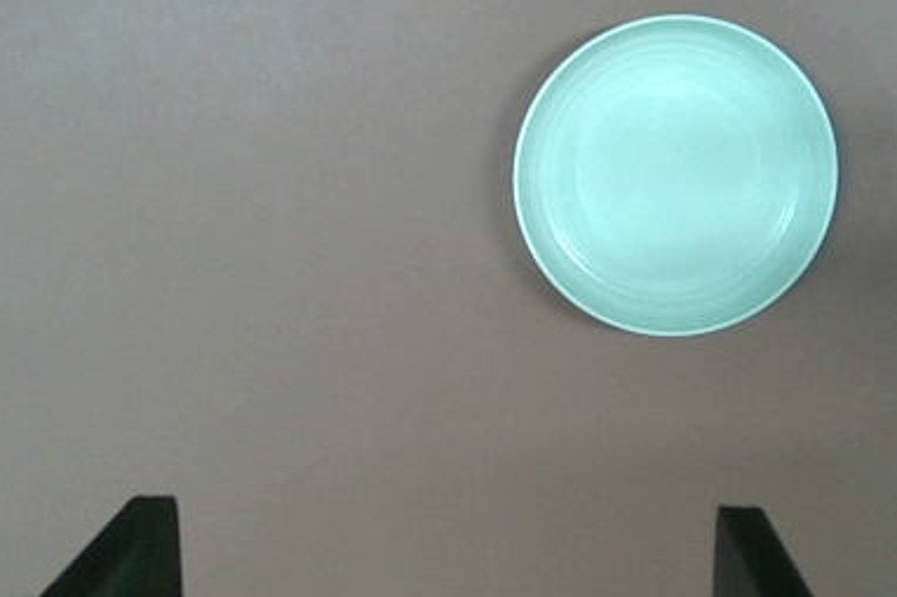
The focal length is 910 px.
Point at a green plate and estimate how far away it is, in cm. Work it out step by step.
Position in the image: (677, 149)
Edges: (515, 175), (837, 175)
Size in pixels = 837 - 515 = 322 px
Actual size ≈ 18.4 cm
Depth = focal length · actual size / size in pixels = 910 · 18.4 / 322 = 52.0 cm
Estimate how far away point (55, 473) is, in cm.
58.3
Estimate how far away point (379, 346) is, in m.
0.56
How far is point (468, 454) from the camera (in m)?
0.57
